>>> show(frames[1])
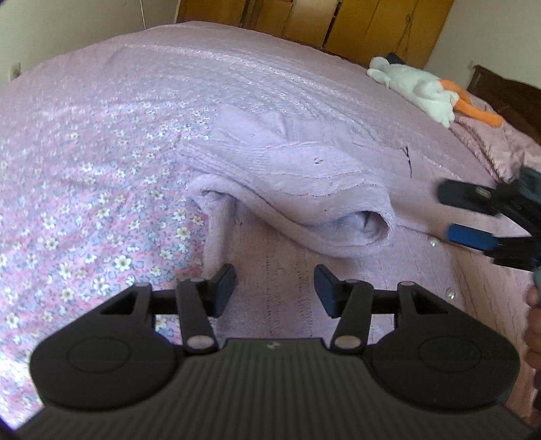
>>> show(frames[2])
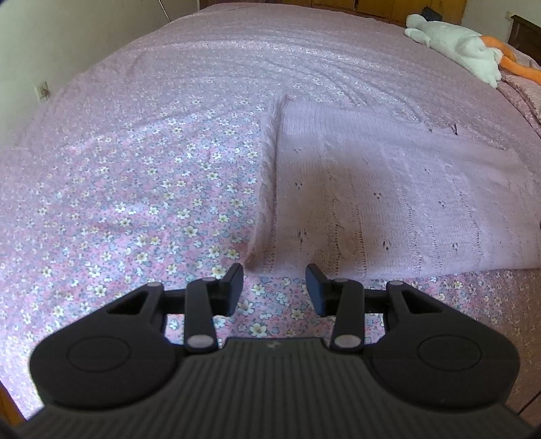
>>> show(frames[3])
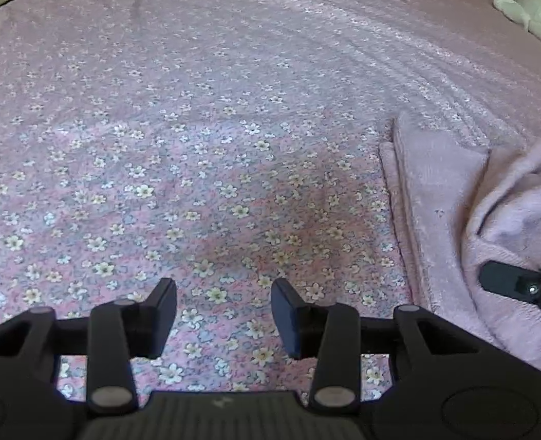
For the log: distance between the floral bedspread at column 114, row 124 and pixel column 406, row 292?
About 25.4 cm apart.
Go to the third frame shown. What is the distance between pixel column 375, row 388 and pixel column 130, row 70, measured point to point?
My estimate is 33.8 cm.
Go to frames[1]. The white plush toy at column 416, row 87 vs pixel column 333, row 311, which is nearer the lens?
Looks like pixel column 333, row 311.
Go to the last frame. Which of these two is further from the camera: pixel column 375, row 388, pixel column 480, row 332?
Farther: pixel column 480, row 332
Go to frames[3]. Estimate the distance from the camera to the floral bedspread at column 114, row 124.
Estimated at 28.6 cm.
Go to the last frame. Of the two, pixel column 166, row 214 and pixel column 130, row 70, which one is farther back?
Pixel column 130, row 70 is more distant.
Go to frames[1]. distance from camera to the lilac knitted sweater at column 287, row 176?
I'd estimate 21.8 cm.
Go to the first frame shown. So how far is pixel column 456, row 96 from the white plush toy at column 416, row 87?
The distance is about 19.2 cm.
